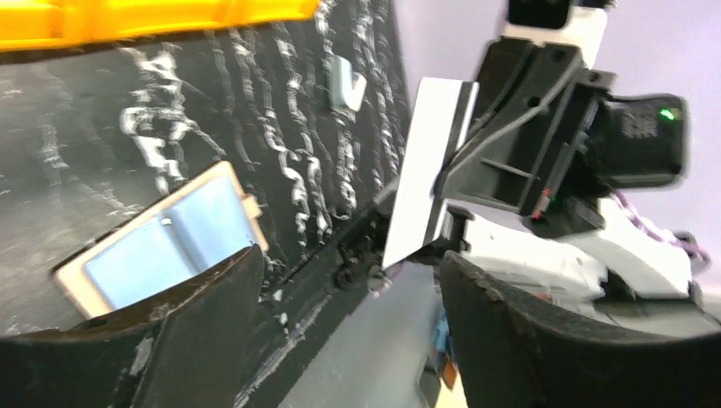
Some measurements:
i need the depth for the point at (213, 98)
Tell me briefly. From where the picture was taken, the point at (213, 98) is about 331 mm away.
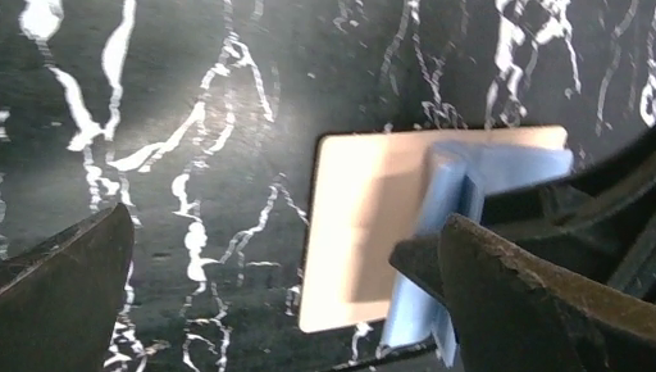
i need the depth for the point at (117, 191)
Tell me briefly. From where the picture was taken, the point at (117, 191) is about 216 mm away.
